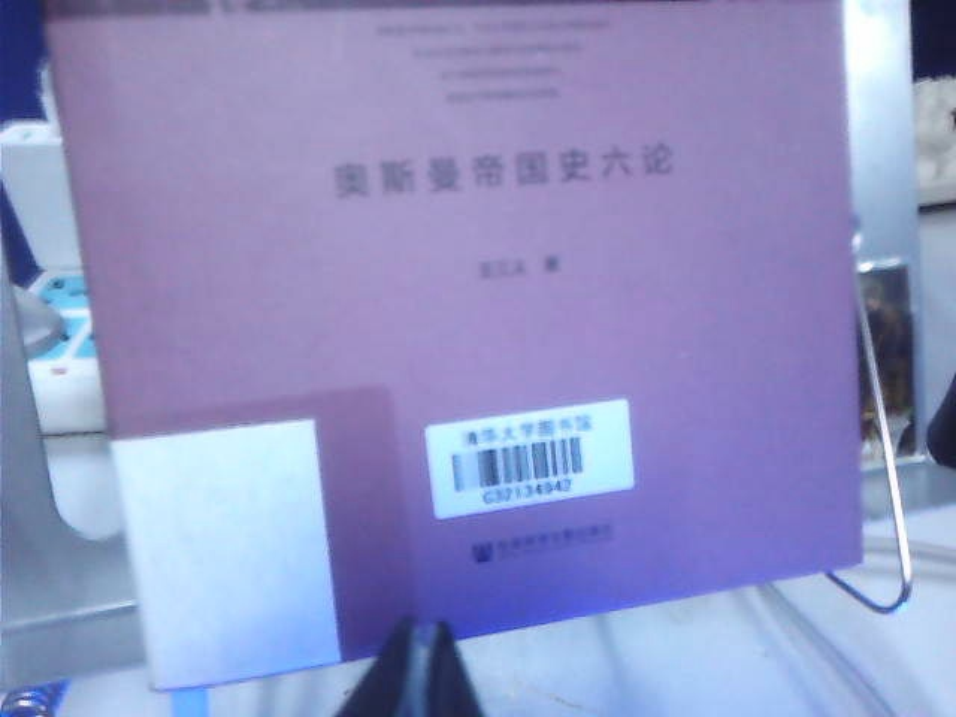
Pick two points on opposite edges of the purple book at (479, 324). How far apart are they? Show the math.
Real span ~ 14.7 cm
Edge pixels: (98, 345), (854, 304)
Span in the image = sqrt((854 - 98)**2 + (345 - 304)**2) = 757 px
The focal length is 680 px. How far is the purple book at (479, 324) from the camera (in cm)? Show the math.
Distance from the camera = focal length * real span / span in the image = 680 * 14.7 / 757 = 13.2 cm
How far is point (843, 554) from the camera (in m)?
0.15
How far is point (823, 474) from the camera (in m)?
0.15
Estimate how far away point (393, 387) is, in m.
0.13
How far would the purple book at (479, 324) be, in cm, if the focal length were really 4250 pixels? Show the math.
Distance from the camera = focal length * real span / span in the image = 4250 * 14.7 / 757 = 82.5 cm
